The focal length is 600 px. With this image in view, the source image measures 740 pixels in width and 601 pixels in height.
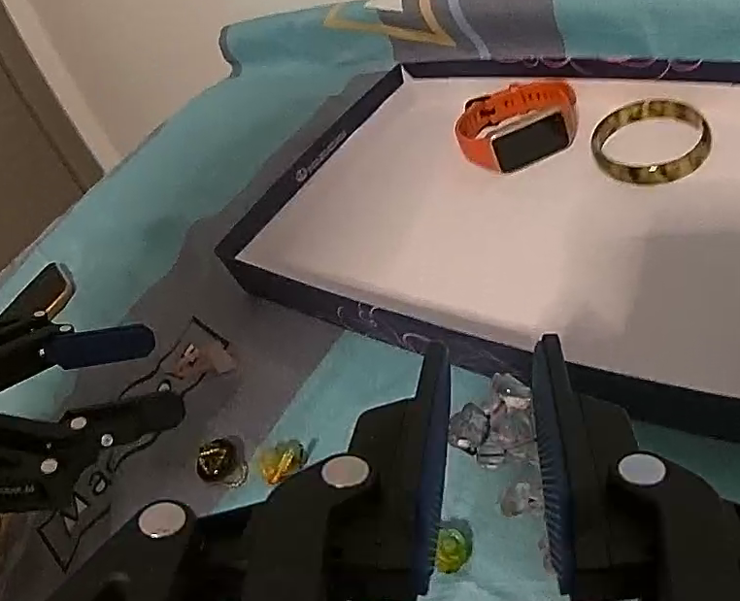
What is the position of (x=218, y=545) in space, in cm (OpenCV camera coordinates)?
(-2.2, 3.4, 7.6)

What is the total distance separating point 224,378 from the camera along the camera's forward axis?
0.297 meters

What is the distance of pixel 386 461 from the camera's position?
0.283ft

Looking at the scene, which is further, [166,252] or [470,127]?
[166,252]

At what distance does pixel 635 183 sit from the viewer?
252mm

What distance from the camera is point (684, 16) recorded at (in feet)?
0.957

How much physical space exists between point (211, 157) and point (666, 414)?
415 mm

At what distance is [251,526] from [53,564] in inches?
10.28

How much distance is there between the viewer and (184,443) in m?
0.277

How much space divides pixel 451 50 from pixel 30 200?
4.328 feet

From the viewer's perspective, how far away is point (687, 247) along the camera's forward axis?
220 mm

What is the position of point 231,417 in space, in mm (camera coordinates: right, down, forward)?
(-67, 56, 276)

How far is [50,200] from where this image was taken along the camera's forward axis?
4.571 ft

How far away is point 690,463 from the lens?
0.548ft

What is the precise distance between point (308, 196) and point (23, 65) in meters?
1.305

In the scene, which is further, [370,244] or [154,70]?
[154,70]

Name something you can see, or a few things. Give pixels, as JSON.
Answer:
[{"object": "clear bead bracelet", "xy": [499, 430]}]

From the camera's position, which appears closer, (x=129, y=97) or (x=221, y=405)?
(x=221, y=405)
